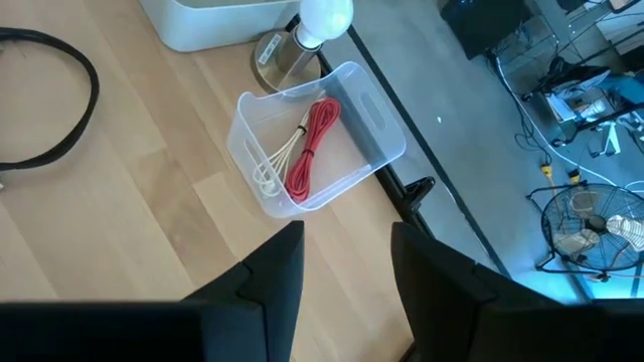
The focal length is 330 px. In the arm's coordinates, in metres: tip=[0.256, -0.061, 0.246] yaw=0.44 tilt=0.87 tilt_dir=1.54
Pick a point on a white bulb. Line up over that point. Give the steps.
White bulb: at (325, 14)
Spot straight below the gripper: (205, 286)
Gap right in the image ~ 0.062 m
Gap up in the image ~ 0.266 m
Image right, in the arm's axes = (cos(yaw), sin(yaw)) = (cos(0.44), sin(0.44)) = (0.905, 0.426)
Image up, in the arm's axes = (-sin(yaw), cos(yaw)) = (-0.426, 0.905)
Move = gap right * image right + gap up * image up = 0.062 * (0.905, 0.426) + 0.266 * (-0.426, 0.905) = (-0.057, 0.267) m
Target = tip + move = (0.256, -0.061) + (-0.057, 0.267) = (0.199, 0.206) m
Length of the move = sqrt((-0.057)**2 + 0.267**2) = 0.273 m
Already lined up (within 0.02 m)? 0.273 >= 0.02, so no
